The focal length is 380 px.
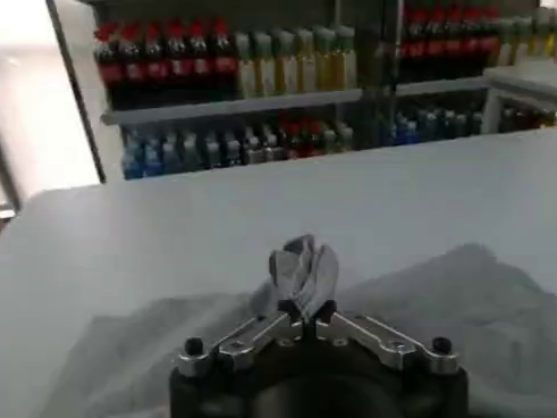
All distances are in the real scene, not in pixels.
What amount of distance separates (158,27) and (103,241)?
1093 mm

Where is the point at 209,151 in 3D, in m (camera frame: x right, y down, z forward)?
(-0.250, -0.207, 1.361)

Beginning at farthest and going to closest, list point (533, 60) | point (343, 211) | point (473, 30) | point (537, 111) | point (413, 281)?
1. point (537, 111)
2. point (473, 30)
3. point (533, 60)
4. point (343, 211)
5. point (413, 281)

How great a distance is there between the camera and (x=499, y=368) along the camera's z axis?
22.6 centimetres

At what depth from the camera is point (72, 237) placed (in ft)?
1.410

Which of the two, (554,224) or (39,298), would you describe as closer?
(39,298)

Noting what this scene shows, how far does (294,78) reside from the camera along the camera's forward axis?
1297mm

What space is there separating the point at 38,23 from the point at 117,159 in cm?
75.5

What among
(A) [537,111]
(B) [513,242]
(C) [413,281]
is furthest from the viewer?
(A) [537,111]

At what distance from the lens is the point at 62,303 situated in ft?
1.090

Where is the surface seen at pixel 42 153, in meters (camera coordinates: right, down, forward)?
(-1.156, -0.270, 1.842)

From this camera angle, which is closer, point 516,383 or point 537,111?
point 516,383

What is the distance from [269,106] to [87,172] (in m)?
1.145

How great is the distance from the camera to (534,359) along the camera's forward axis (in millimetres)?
229

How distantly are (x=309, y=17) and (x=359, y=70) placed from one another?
393mm

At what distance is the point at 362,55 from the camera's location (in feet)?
4.263

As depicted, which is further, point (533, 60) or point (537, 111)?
point (537, 111)

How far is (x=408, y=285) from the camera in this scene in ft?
1.004

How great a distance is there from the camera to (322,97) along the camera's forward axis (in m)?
1.312

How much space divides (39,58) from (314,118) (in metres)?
1.258

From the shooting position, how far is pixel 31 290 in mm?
351

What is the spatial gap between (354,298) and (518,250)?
0.196 m

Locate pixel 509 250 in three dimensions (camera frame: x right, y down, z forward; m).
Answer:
(0.231, 0.041, 0.368)
